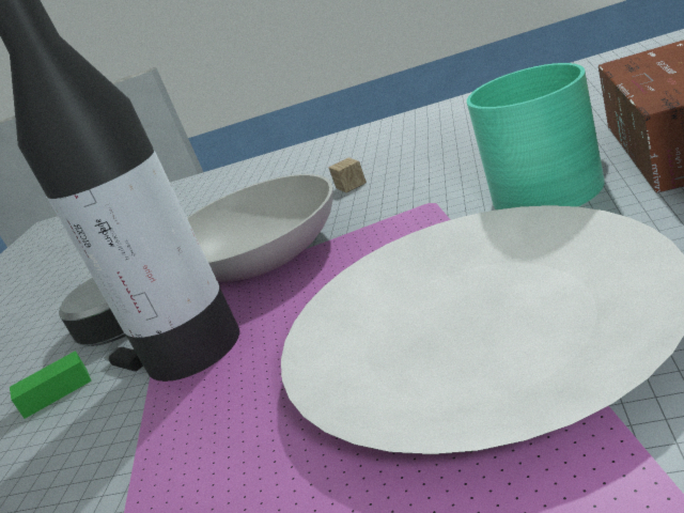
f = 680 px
distance camera to the point at (x=99, y=89): 42 cm
distance from camera to the plate seen at (x=486, y=329): 41 cm
the bowl seen at (x=261, y=223) minus the point at (x=179, y=227) depth: 21 cm
depth of the plug seen at (x=124, y=358): 52 cm
nearest to cam (the point at (x=602, y=141)|the point at (x=326, y=300)): The point at (x=326, y=300)
the point at (x=325, y=497)-the block seen at (x=49, y=385) closer to camera: The point at (x=325, y=497)
distance from the plug seen at (x=124, y=358) to the plate seen at (x=486, y=329): 28 cm
